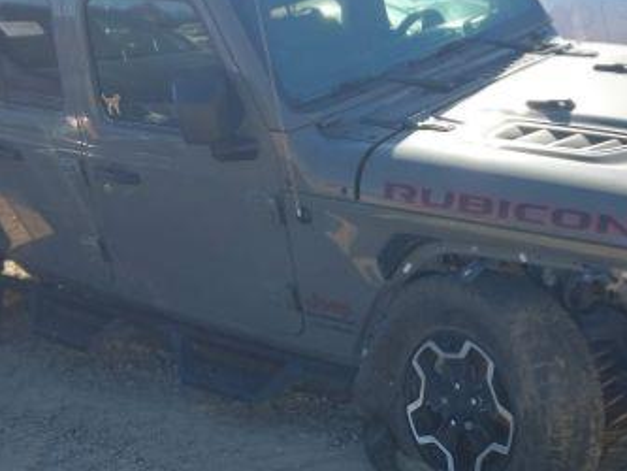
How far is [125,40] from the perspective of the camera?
449 cm

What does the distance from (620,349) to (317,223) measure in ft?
3.83

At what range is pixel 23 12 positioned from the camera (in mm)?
4910

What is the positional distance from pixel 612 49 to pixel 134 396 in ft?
8.91

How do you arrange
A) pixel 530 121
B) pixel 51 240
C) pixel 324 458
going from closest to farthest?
pixel 530 121, pixel 324 458, pixel 51 240

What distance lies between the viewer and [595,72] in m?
4.19

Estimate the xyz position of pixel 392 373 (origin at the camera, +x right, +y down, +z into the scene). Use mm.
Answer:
(278, 488, 3795)

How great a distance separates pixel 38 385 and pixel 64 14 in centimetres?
191

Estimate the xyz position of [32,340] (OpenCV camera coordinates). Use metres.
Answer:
(-1.54, 0.58, 6.15)

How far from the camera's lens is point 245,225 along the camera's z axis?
4182mm

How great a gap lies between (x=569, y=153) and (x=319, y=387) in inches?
59.8

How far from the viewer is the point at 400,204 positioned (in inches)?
141

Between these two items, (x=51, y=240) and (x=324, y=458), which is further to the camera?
(x=51, y=240)

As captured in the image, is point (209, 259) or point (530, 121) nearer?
point (530, 121)

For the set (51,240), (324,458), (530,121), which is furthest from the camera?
(51,240)

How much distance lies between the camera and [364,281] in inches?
154

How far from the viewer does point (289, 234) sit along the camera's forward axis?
404 centimetres

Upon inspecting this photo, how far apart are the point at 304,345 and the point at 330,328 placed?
0.65ft

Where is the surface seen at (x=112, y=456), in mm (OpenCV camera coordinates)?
(-854, 944, 4677)

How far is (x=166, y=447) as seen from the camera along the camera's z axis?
4668 millimetres

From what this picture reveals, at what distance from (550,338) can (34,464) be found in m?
2.47

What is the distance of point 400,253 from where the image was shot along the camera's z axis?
12.3ft
